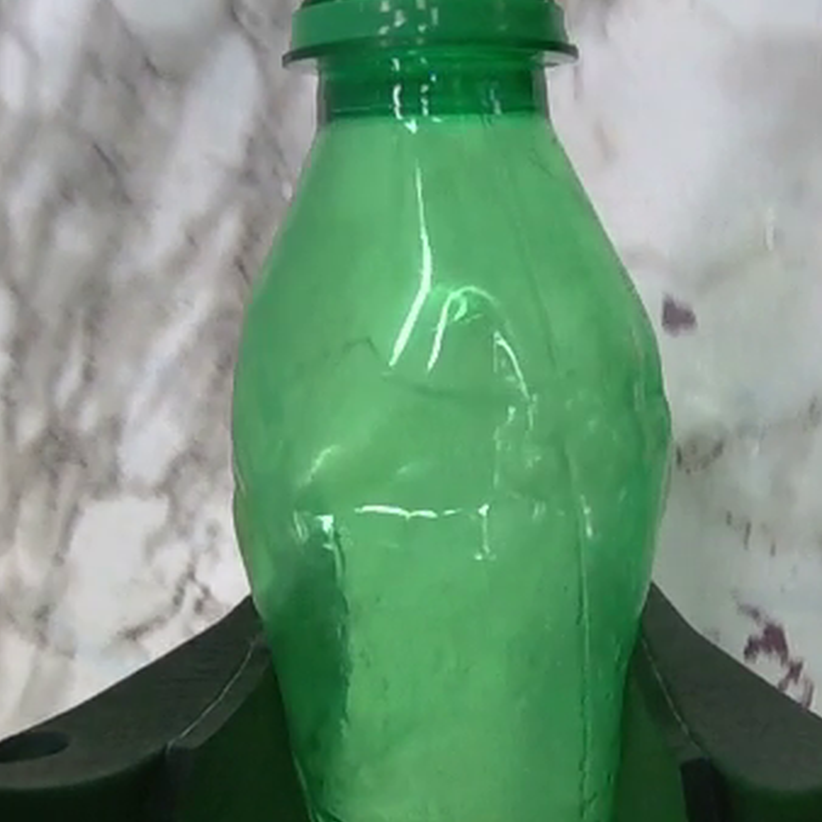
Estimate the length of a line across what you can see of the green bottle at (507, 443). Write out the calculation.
Physical size: about 4.7 cm
Edge pixels: (232, 443), (667, 443)
Apparent size = 667 - 232 = 435 px
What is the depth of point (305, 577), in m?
0.096
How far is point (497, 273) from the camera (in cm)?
9.4
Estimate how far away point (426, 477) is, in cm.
9.2
